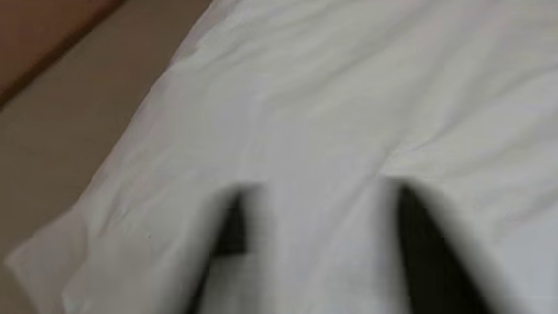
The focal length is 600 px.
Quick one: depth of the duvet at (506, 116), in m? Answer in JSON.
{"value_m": 0.709}
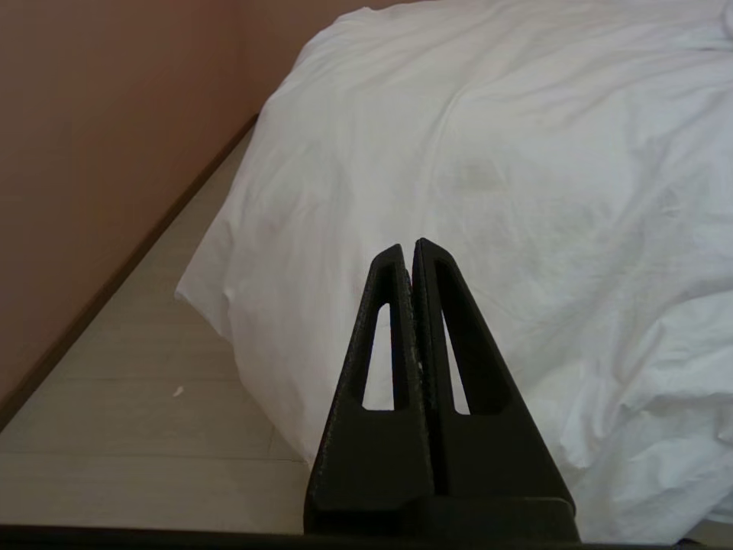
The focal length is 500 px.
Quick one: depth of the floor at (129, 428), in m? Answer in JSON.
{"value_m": 1.028}
